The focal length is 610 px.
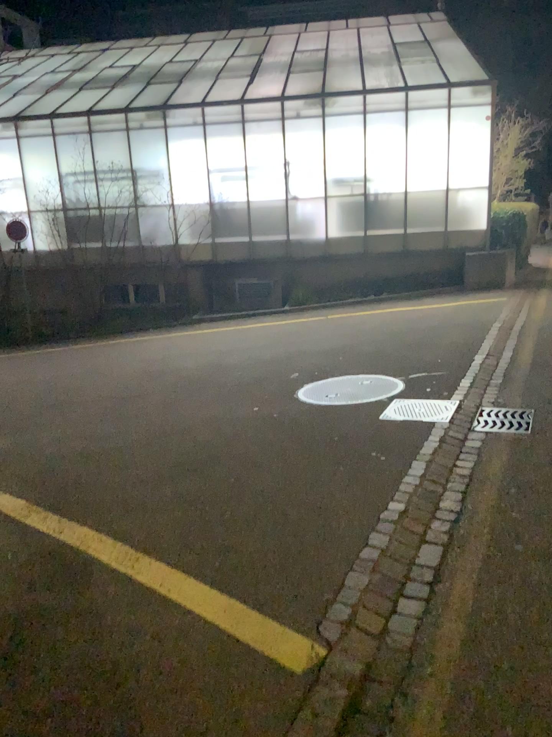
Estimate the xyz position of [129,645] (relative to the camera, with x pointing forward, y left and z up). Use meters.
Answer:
(2.25, 0.53, -1.04)

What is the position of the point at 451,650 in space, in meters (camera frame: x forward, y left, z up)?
(2.16, -0.62, -1.02)

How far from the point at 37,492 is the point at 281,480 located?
1.56 meters

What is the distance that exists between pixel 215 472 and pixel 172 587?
4.28 ft

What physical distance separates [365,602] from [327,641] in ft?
0.96

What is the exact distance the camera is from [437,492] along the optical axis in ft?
11.0

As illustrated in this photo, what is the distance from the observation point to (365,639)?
2236 mm

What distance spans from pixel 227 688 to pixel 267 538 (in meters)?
0.98

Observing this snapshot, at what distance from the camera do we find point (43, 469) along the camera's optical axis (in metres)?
4.31

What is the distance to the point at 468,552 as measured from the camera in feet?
9.07

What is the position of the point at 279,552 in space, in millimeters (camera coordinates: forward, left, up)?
(2814, -19, -882)

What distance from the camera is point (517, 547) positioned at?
9.08 ft

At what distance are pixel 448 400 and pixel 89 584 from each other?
10.4 feet

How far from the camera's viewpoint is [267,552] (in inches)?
111

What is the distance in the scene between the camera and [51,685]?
2.08 m

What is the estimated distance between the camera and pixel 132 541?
10.1ft

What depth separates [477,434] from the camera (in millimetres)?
4191
